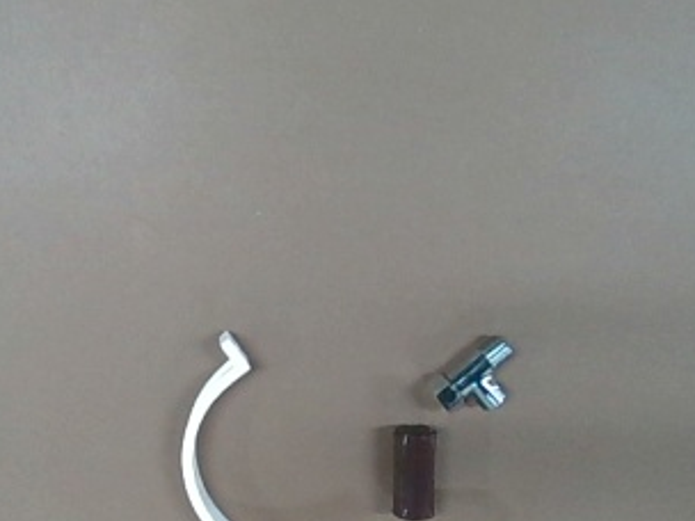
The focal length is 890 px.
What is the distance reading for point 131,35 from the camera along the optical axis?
581 millimetres

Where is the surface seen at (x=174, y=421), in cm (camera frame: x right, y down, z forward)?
(-12.1, 11.2, 60.4)

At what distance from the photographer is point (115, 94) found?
1.911 ft

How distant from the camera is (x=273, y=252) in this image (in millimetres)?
599

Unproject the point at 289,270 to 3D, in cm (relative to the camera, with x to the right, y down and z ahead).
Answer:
(-4.0, 0.8, 60.1)

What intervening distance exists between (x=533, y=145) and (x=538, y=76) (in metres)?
0.04

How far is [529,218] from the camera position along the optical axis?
2.006 ft

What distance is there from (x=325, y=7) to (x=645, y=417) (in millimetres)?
349

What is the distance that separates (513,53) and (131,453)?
0.37m

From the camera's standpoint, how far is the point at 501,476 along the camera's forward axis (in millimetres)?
625

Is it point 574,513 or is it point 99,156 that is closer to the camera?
point 99,156

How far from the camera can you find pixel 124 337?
59.6cm

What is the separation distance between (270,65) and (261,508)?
0.30 meters

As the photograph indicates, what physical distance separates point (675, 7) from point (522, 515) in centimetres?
34.7

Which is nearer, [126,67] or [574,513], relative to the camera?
[126,67]

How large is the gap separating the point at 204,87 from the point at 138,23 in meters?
0.06

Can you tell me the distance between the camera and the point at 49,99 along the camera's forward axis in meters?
0.58

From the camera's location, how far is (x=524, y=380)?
62.1 centimetres

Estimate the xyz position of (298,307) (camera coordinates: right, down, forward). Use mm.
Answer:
(-34, 32, 604)

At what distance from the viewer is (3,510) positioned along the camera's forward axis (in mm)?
599

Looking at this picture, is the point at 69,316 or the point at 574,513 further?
the point at 574,513
